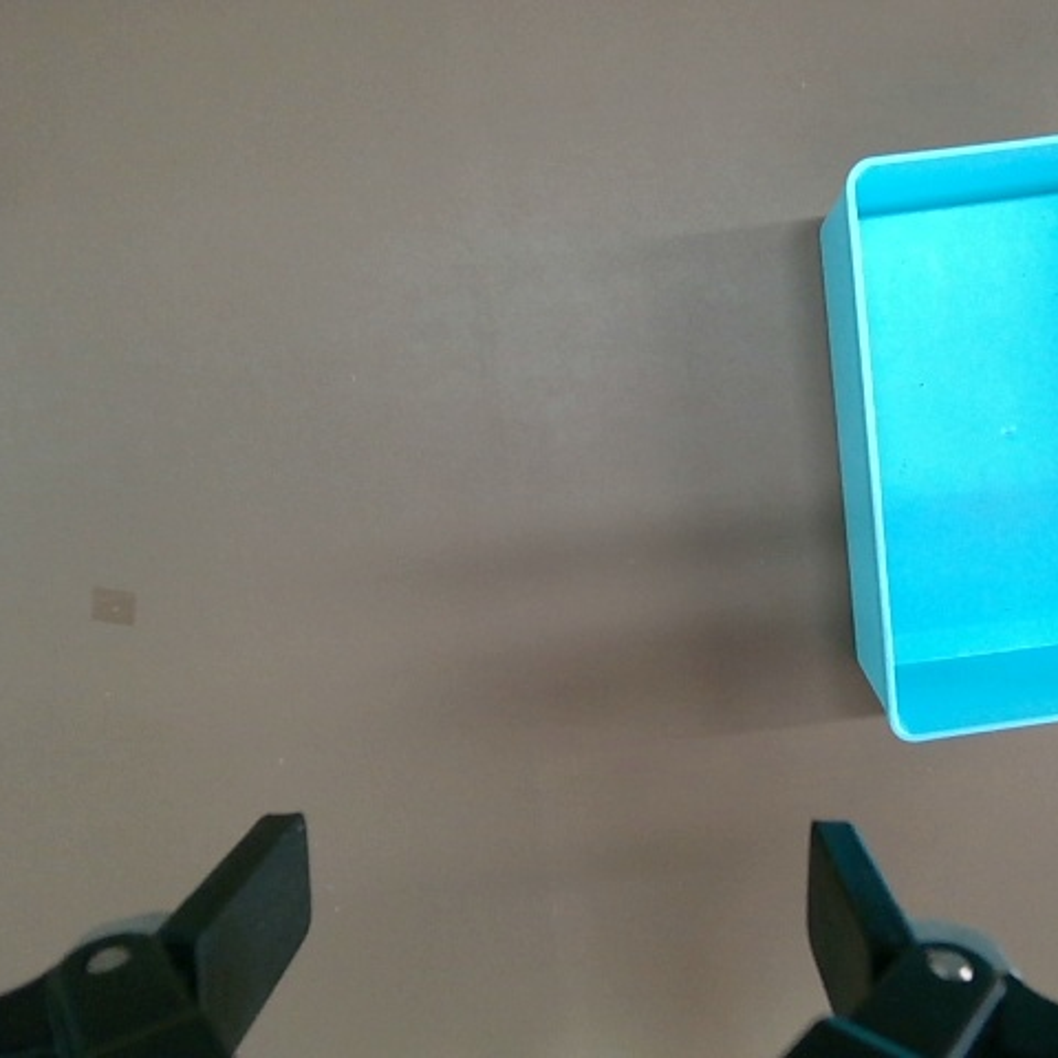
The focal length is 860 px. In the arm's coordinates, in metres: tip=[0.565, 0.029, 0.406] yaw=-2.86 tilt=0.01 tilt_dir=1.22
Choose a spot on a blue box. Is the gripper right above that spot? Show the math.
Blue box: at (867, 552)
Going straight down, the gripper lands at: (604, 546)
Offset right in the picture ≈ 0.160 m
Offset up in the picture ≈ 0.003 m
Picture right, in the arm's axes = (cos(yaw), sin(yaw)) = (cos(-2.86), sin(-2.86)) = (-0.961, -0.278)
Picture up, in the arm's axes = (-sin(yaw), cos(yaw)) = (0.278, -0.961)
Move = offset right × picture right + offset up × picture up = 0.160 × (-0.961, -0.278) + 0.003 × (0.278, -0.961) = (-0.153, -0.047) m
Target = tip + move = (0.565, 0.029) + (-0.153, -0.047) = (0.412, -0.018) m
Length of the move = √((-0.153)² + (-0.047)²) = 0.160 m
Lined up (within 0.02 m)? 0.160 ≥ 0.02, so no
